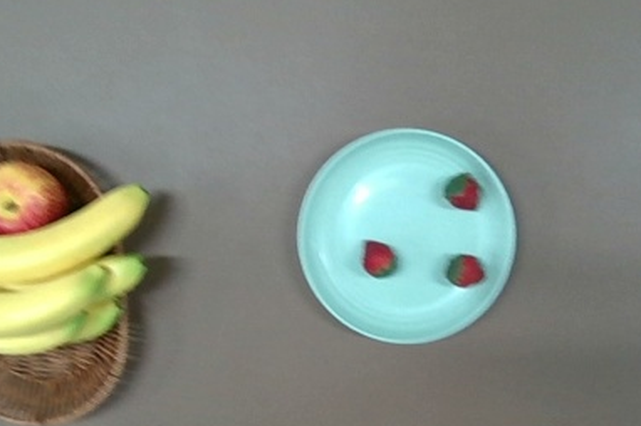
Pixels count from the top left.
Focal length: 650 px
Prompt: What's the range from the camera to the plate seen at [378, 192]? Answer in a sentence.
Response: The camera depth at the plate seen at [378, 192] is 61.8 centimeters.

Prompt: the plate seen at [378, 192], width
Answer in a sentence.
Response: For the plate seen at [378, 192], the width is 20.3 centimeters.

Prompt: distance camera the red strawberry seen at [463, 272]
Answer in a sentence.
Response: The red strawberry seen at [463, 272] lies at roughly 59.9 centimeters from the camera.

